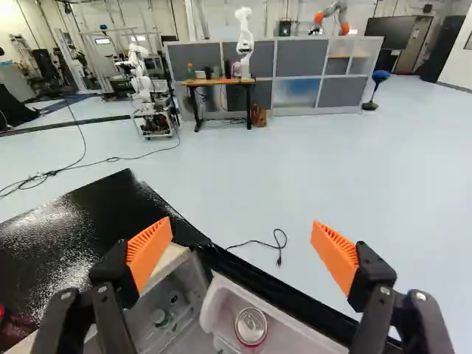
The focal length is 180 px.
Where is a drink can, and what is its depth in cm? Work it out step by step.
Location: (251, 326)
Endpoints: (234, 327), (267, 327)
Span in pixels = 267 − 234 = 33 px
True span ≈ 5.4 cm
Depth = focal length × true span ÷ span in pixels = 180 × 5.4 ÷ 33 = 29.5 cm
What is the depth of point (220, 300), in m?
0.340
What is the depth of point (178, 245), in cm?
33.3
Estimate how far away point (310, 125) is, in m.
3.040
